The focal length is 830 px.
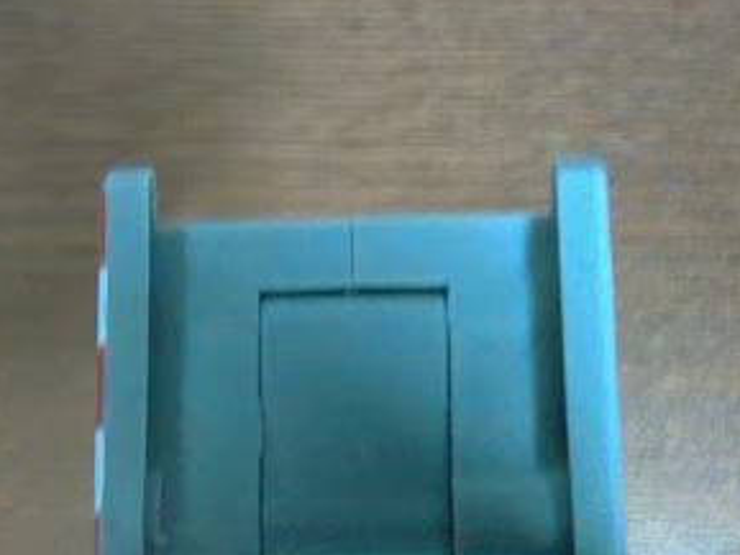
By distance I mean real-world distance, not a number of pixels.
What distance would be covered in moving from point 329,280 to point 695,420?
18.6cm

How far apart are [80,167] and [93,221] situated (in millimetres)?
15

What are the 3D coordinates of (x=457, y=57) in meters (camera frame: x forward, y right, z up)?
(0.237, 0.024, 0.061)

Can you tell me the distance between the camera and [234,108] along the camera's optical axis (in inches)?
9.12

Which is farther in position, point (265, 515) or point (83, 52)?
point (83, 52)

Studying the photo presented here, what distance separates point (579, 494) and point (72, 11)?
0.680 ft

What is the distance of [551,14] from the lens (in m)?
0.240

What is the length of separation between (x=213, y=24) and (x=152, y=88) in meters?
0.025

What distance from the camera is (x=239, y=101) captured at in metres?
0.232

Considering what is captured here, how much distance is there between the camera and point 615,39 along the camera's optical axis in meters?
0.241

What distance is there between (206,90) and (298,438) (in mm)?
173

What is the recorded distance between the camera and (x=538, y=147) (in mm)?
237

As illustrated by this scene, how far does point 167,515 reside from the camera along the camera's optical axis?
0.075 meters

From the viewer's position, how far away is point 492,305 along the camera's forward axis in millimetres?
80

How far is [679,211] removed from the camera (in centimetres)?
23.9

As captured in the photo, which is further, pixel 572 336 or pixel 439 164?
pixel 439 164

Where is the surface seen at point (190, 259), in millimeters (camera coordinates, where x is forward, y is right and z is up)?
(80, -17, 2)

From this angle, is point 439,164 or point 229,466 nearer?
point 229,466

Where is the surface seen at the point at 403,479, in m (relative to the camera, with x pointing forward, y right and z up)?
(0.077, 0.003, -0.019)

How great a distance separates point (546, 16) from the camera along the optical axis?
0.788 feet
